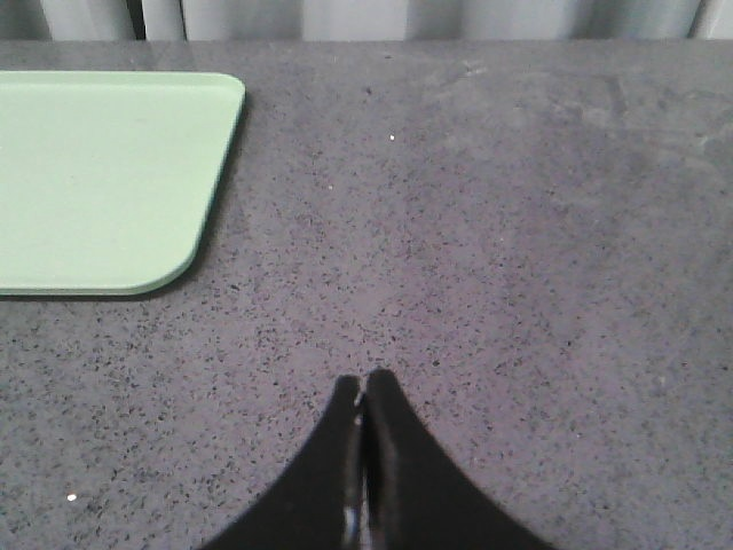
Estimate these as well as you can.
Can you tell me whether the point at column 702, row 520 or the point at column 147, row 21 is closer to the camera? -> point at column 702, row 520
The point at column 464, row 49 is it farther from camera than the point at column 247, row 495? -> Yes.
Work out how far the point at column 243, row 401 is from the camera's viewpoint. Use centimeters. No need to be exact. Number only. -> 28
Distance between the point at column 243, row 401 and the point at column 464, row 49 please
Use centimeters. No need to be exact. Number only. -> 44
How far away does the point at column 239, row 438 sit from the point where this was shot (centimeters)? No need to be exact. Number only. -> 26
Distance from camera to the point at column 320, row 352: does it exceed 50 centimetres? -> No.
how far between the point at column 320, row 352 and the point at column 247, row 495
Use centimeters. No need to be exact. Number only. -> 8
